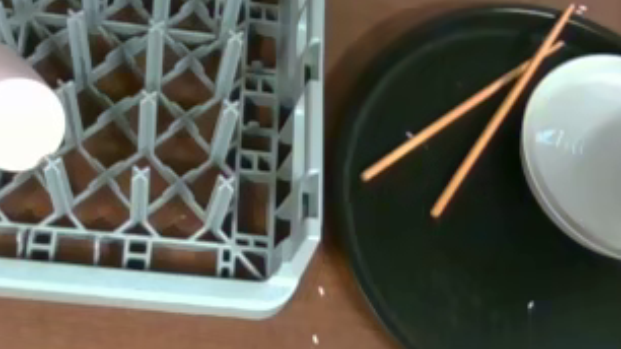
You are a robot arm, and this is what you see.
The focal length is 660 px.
Compute the depth difference, point column 145, row 70 minus point column 51, row 256. Reply in plain English.
The additional distance from the camera to point column 145, row 70, beyond point column 51, row 256, is 8.2 centimeters.
Depth ordering question: point column 603, row 47 in front of point column 94, row 86 relative to the camera?
No.
Find the distance between point column 540, row 49 and the camera. Reply in plain English.
The camera is separated from point column 540, row 49 by 61.2 centimeters.
Tell me the distance between point column 540, row 49 and point column 449, row 72. Reply in plain English.
The distance of point column 540, row 49 from point column 449, row 72 is about 8.4 centimeters.
Under 80 centimeters from the camera, point column 601, row 272?
Yes.
Need depth of point column 449, row 72 from the camera. Reply in plain English.
As far as I can tell, point column 449, row 72 is 59.5 centimeters from the camera.
